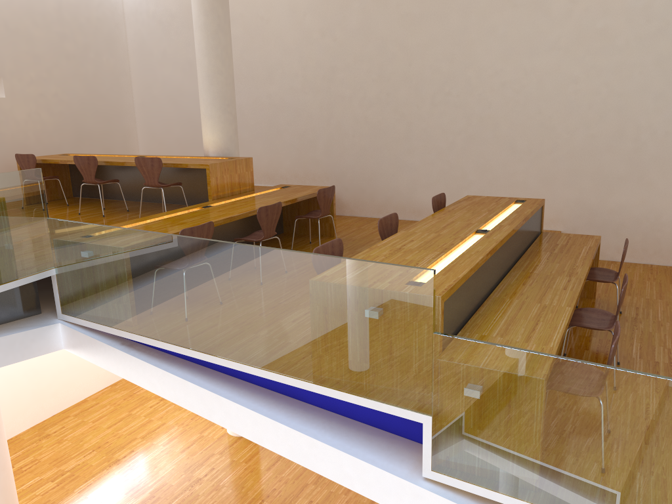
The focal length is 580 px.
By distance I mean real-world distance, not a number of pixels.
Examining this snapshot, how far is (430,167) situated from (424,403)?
16.5 ft

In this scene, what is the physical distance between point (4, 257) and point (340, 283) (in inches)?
102

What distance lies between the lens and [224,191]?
628 centimetres

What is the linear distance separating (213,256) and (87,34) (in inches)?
272

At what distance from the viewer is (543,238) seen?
17.6 ft

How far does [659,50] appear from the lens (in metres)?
6.09

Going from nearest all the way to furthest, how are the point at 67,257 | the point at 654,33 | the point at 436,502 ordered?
the point at 436,502 → the point at 67,257 → the point at 654,33

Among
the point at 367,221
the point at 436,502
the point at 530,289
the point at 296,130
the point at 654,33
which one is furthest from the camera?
the point at 296,130

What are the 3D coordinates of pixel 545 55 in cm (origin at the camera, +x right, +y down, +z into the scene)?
(238, -223, 661)

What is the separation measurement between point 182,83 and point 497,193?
5.19 meters

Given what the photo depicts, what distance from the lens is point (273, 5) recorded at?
807 centimetres

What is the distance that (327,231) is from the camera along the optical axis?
700 centimetres

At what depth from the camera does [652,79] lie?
6176mm

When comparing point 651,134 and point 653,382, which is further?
point 651,134

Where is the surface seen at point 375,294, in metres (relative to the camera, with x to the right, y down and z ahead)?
(0.20, 0.22, 2.97)

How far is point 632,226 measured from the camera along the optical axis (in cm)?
659

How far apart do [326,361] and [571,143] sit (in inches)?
189

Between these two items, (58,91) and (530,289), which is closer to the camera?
(530,289)

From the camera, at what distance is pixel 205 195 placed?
709 centimetres

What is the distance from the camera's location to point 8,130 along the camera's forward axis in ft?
25.8

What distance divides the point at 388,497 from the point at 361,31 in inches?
240

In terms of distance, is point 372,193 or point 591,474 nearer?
point 591,474

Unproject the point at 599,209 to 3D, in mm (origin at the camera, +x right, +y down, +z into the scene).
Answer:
(3040, -496, 6714)
